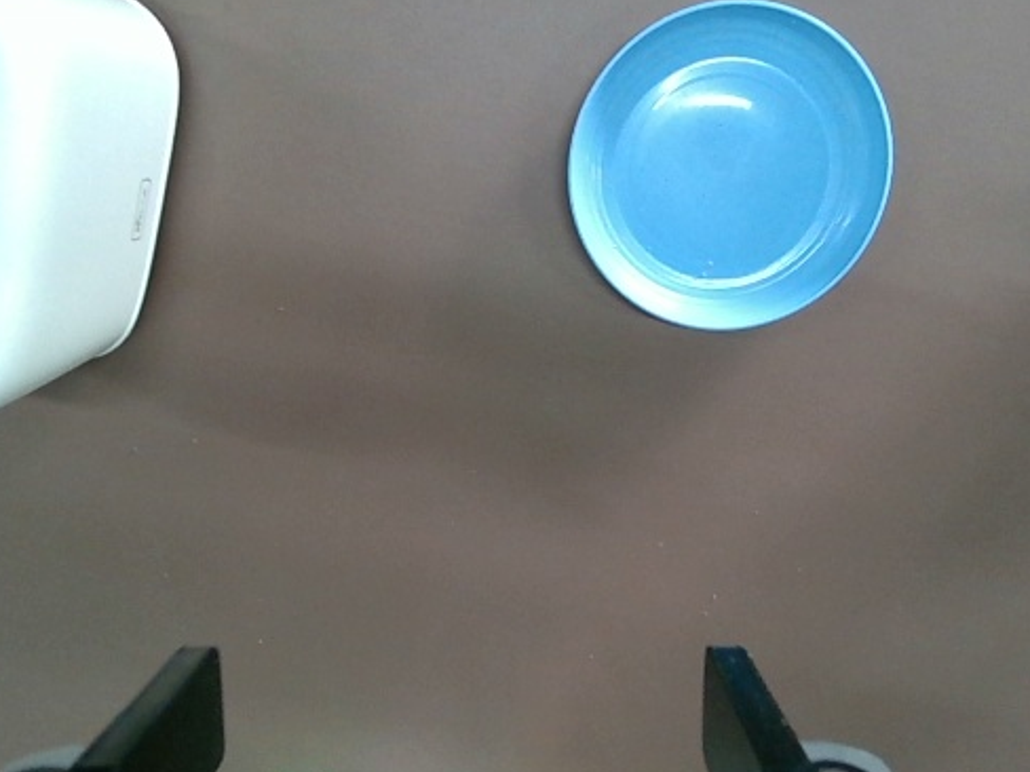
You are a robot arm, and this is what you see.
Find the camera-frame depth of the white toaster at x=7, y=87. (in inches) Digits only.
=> 13.8
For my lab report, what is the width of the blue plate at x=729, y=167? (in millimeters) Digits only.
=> 197
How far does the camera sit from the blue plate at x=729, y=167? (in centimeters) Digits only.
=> 51.8
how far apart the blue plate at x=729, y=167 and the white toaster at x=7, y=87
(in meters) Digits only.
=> 0.392
